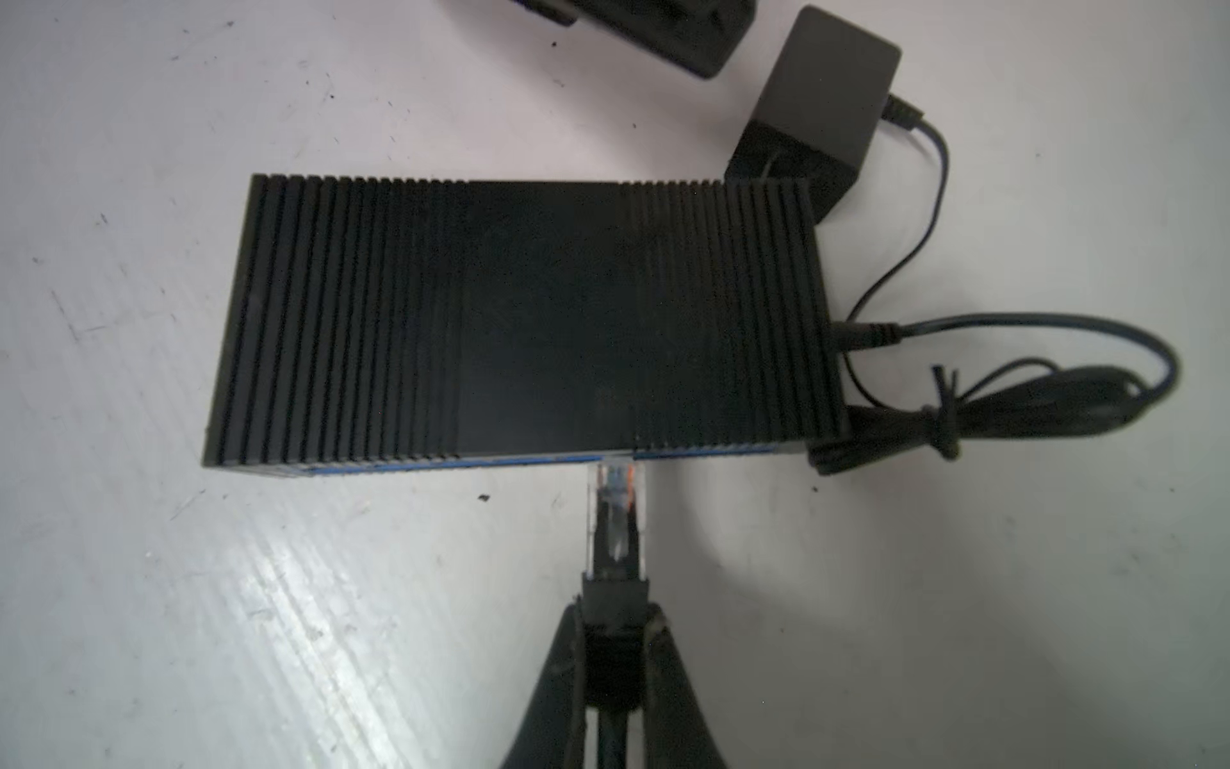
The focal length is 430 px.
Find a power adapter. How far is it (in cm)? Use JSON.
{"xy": [826, 114], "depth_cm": 12.5}
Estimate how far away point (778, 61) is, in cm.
12.9
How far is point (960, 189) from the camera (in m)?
0.153
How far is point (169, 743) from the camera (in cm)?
9.7
